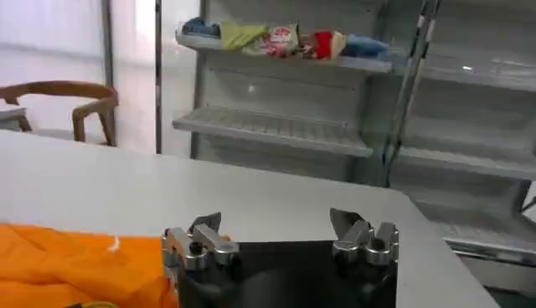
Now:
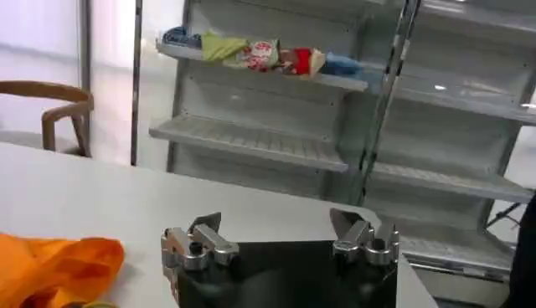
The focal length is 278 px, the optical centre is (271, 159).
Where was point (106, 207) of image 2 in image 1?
[141, 194]
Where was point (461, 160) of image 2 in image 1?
[494, 141]
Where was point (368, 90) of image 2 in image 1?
[392, 72]
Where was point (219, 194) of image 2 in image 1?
[246, 180]
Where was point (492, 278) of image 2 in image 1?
[529, 263]
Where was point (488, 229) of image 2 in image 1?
[524, 213]
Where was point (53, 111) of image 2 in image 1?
[81, 108]
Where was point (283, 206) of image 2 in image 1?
[311, 190]
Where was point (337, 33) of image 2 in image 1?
[357, 14]
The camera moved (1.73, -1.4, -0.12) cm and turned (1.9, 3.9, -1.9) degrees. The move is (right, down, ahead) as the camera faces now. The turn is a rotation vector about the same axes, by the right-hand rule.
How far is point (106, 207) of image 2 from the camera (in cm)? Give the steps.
Match in image 1: (141, 194)
Lens distortion: small
Without the rotation = (141, 194) rotated by (-1.9, -3.9, 1.9) degrees = (115, 200)
Parallax in x = 115 - 106 = 9 px, too small to triangulate
Depth ≈ 48.8 cm
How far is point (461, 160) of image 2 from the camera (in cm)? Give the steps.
Match in image 1: (494, 141)
Lens distortion: small
Without the rotation = (494, 141) rotated by (-1.9, -3.9, 1.9) degrees = (465, 158)
Parallax in x = 465 - 461 = 4 px, too small to triangulate
Depth ≈ 146.4 cm
